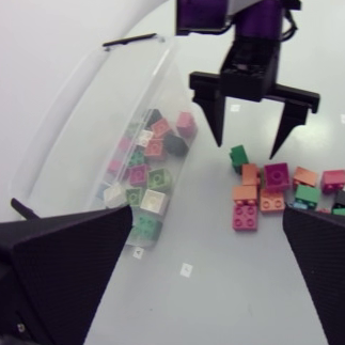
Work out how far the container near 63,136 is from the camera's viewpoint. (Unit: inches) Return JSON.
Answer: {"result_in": 14.1}
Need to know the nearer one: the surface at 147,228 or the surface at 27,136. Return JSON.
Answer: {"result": "surface at 147,228"}
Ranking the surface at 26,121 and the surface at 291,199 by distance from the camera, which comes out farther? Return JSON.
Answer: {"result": "surface at 26,121"}
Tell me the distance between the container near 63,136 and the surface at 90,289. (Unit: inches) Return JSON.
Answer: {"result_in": 13.1}
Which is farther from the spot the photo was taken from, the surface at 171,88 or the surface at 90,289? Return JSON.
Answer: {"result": "surface at 171,88"}
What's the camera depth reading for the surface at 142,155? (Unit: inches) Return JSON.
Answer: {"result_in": 11.2}
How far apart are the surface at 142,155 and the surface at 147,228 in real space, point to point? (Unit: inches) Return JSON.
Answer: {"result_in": 4.2}
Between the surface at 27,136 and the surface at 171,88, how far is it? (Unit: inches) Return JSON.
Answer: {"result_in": 17.5}
